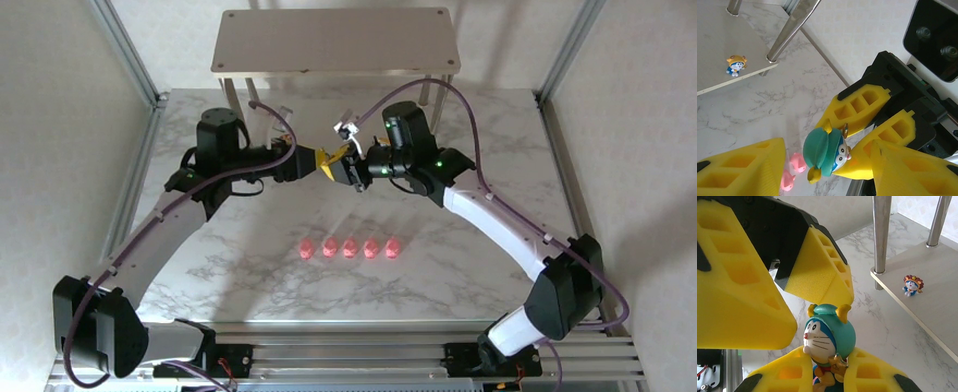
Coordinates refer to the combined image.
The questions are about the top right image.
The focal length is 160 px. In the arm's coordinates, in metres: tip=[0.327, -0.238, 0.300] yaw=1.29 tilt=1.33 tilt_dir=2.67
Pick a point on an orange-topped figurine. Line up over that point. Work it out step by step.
Orange-topped figurine: at (736, 65)
Where the gripper would land: (828, 147)
Error right in the picture ≈ -0.083 m
Error up in the picture ≈ 0.207 m
Picture right, in the arm's axes = (cos(yaw), sin(yaw)) = (cos(1.29), sin(1.29)) = (0.277, 0.961)
Picture up, in the arm's axes = (-sin(yaw), cos(yaw)) = (-0.961, 0.277)
Move = error right · picture right + error up · picture up = -0.083 · (0.277, 0.961) + 0.207 · (-0.961, 0.277) = (-0.222, -0.022) m
Goal = tip + move = (0.327, -0.238) + (-0.222, -0.022) = (0.105, -0.260) m
Distance to move = √((-0.222)² + (-0.022)²) = 0.223 m
Already lined up (within 0.02 m)? 0.223 ≥ 0.02, so no
